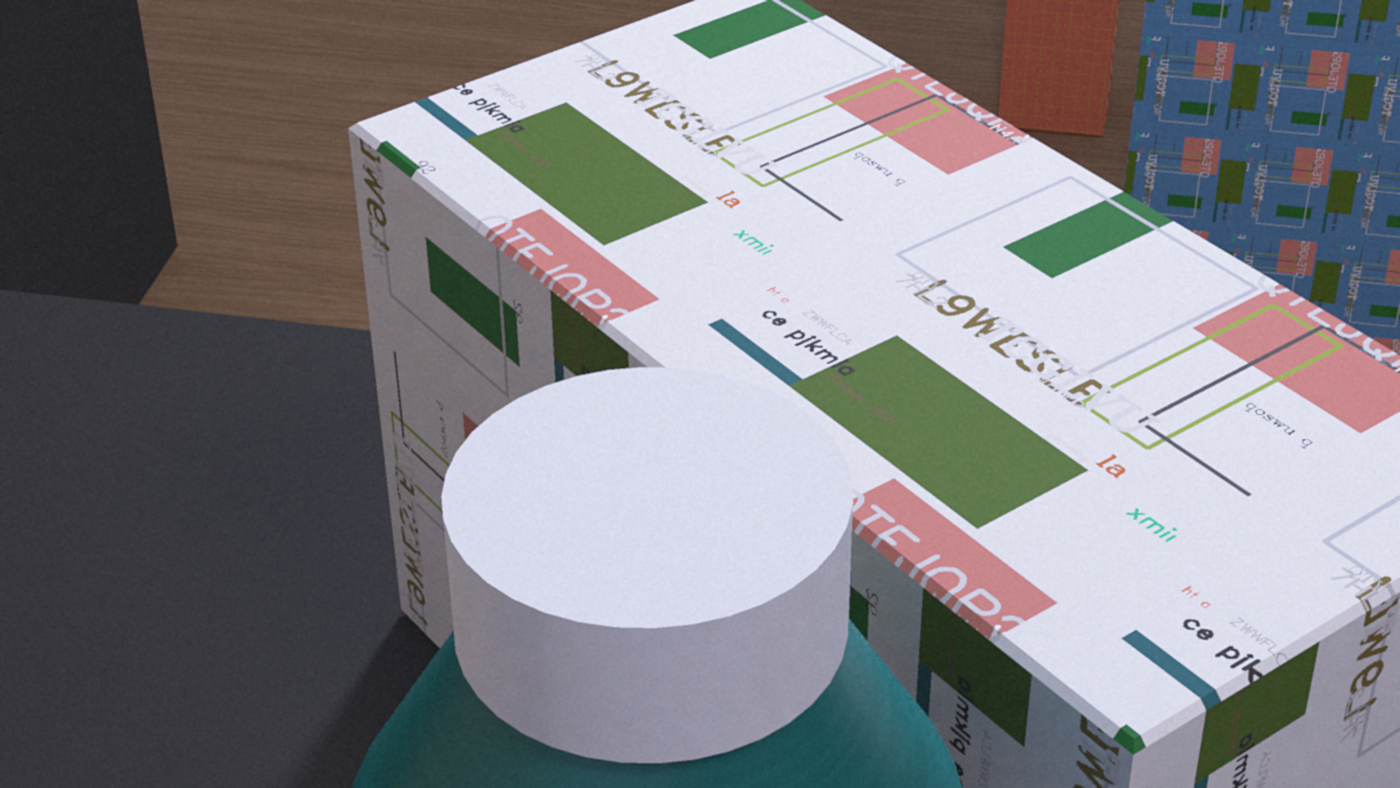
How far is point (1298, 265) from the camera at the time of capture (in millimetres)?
1462

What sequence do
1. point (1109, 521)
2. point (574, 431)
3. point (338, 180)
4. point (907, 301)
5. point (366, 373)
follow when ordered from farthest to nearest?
1. point (338, 180)
2. point (366, 373)
3. point (907, 301)
4. point (1109, 521)
5. point (574, 431)

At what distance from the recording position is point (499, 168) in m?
0.28

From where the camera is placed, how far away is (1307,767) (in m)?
0.22

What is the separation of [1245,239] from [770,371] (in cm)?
126.0

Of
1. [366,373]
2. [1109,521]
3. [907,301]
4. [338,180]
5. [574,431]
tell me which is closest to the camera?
[574,431]

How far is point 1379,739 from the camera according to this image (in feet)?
0.76

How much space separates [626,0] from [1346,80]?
2.516 feet

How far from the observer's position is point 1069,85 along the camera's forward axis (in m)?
1.80

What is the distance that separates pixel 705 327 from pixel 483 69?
1.69m

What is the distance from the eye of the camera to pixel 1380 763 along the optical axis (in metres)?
0.23

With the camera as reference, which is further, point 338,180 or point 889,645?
point 338,180

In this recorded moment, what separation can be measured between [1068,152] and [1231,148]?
384 millimetres

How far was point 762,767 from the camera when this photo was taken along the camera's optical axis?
0.18 metres

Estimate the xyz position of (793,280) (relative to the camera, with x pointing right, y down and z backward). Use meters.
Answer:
(0.010, -0.012, -0.257)

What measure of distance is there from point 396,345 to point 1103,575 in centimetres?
10.9

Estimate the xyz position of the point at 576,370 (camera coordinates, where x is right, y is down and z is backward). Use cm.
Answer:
(-1.3, -0.3, -25.9)

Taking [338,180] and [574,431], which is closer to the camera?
[574,431]

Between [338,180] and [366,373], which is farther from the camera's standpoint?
[338,180]

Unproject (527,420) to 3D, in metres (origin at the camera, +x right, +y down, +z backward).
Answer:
(-0.013, 0.002, -0.184)

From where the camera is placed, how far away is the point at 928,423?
23.7 cm

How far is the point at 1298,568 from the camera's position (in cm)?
21.9
